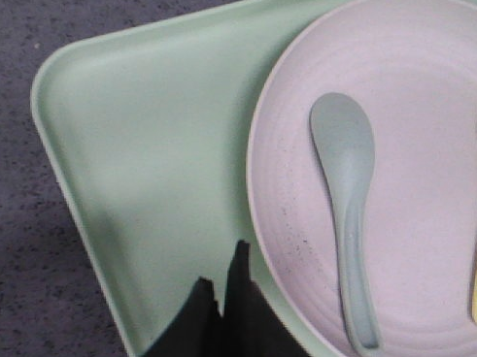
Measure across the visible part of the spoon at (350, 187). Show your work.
Physical size ≈ 14.4 cm
Endpoints: (335, 93), (378, 348)
Size in the image = sqrt((378 - 335)^2 + (348 - 93)^2) = 259 px
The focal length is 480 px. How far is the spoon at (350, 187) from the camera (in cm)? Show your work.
Depth = focal length * physical size / size in the image = 480 * 14.4 / 259 = 26.7 cm
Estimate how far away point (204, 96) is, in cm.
26.7
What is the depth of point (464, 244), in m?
0.290
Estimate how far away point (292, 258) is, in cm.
26.0
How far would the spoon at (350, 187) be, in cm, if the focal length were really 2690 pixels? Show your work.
Depth = focal length * physical size / size in the image = 2690 * 14.4 / 259 = 149.6 cm
